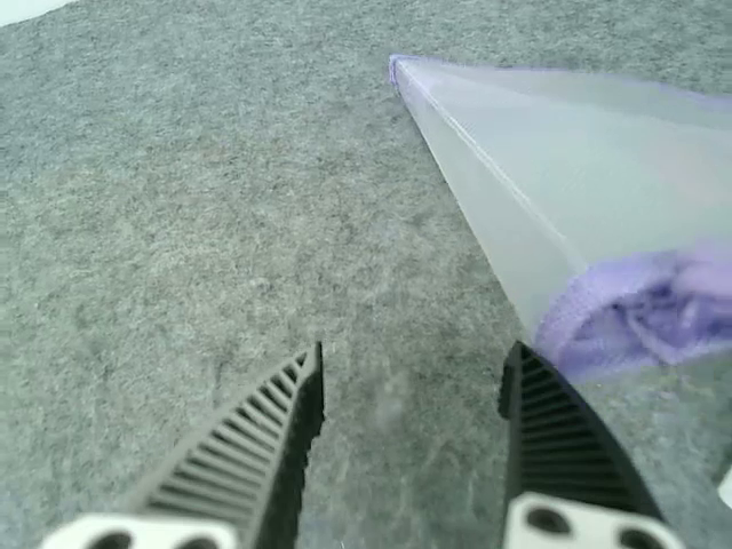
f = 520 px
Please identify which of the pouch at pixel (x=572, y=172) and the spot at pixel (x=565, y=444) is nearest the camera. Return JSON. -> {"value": "spot at pixel (x=565, y=444)"}
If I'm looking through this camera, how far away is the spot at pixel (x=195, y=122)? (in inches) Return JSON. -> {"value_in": 12.1}
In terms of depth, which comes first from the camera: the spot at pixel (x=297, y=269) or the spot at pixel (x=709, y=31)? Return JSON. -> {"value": "spot at pixel (x=297, y=269)"}
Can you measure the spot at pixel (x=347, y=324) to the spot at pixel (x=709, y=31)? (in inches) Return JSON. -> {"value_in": 11.3}
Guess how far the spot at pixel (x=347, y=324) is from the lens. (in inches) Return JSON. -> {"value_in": 9.2}
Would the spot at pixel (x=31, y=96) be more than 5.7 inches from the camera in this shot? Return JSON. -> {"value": true}
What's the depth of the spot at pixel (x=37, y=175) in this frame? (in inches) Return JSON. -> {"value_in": 11.7}
